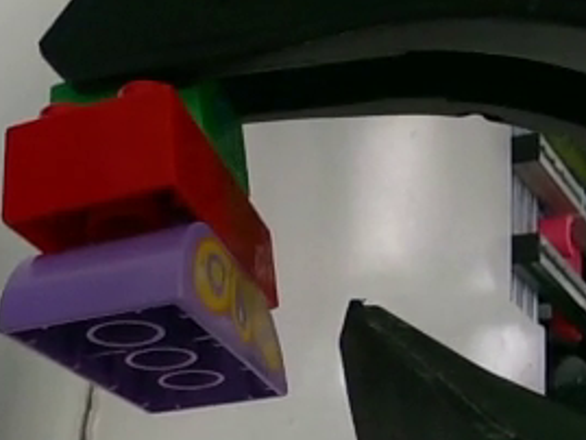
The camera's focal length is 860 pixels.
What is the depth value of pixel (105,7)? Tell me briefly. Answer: 6.2 inches, roughly.
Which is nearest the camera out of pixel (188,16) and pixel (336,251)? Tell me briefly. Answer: Pixel (188,16).
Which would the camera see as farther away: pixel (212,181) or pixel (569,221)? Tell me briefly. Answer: Pixel (569,221) lies farther out.
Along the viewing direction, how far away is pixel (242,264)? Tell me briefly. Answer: Estimated at 6.3 inches.
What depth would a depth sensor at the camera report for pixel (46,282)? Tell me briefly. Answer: Estimated at 5.3 inches.
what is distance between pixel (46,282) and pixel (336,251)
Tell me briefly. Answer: Estimated: 16.6 inches.
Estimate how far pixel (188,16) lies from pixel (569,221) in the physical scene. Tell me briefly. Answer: It comes to 34.3 inches.
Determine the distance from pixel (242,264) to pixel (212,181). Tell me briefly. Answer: roughly 0.7 inches
